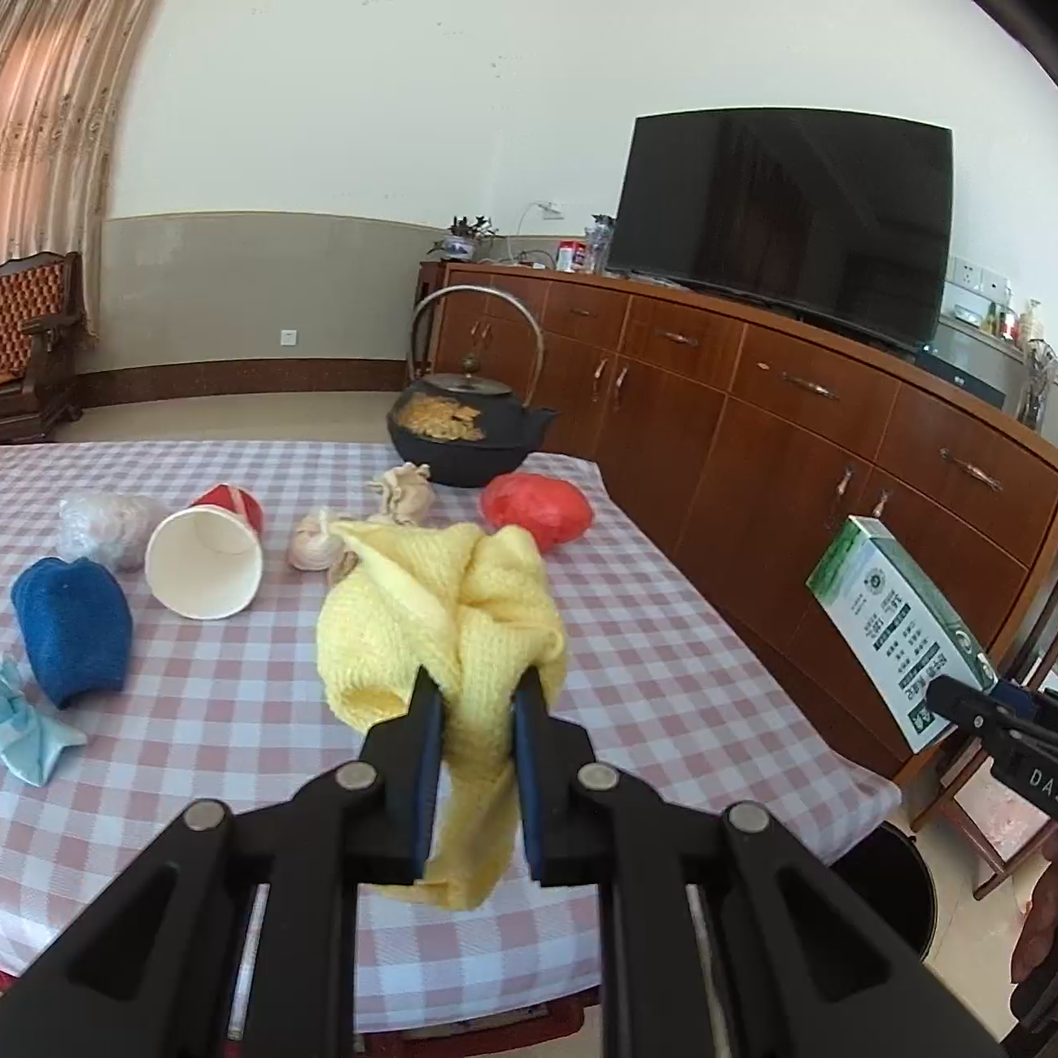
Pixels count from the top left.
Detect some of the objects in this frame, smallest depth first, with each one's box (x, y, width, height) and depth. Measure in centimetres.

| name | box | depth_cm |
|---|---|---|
| blue cloth | [11, 557, 122, 151] | 19.0 |
| white paper cup | [145, 505, 119, 115] | 25.2 |
| clear plastic bag | [57, 492, 111, 79] | 26.0 |
| garlic bulb | [286, 507, 62, 64] | 30.4 |
| red plastic bag | [480, 473, 113, 80] | 34.9 |
| garlic bulb | [369, 462, 66, 63] | 35.9 |
| black kettle | [387, 284, 170, 203] | 42.5 |

